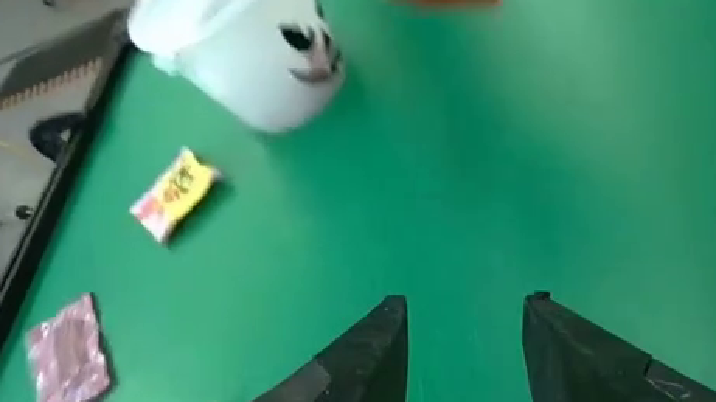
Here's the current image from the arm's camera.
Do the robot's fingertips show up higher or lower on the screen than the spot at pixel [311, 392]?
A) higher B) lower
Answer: A) higher
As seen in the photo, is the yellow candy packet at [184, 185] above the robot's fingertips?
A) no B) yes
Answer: B) yes
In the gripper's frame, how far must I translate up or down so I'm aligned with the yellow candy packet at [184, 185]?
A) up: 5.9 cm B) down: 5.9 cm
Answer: B) down: 5.9 cm
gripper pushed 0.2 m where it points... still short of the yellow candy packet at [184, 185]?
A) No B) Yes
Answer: B) Yes
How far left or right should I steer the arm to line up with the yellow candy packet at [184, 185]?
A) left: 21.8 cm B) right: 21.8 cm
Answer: A) left: 21.8 cm
